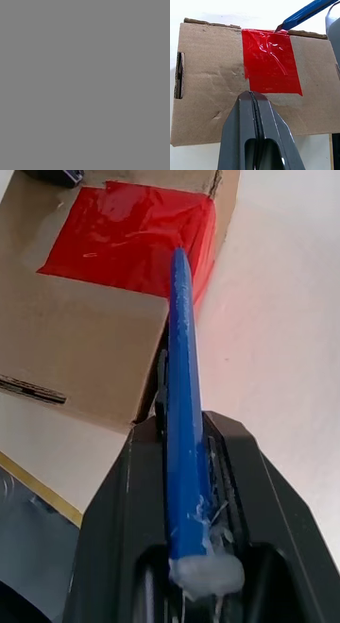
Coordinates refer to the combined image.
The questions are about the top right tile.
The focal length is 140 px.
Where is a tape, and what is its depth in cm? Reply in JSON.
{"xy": [271, 61], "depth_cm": 12.5}
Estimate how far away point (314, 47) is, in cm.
14.1
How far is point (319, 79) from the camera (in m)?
0.131
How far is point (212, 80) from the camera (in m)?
0.105
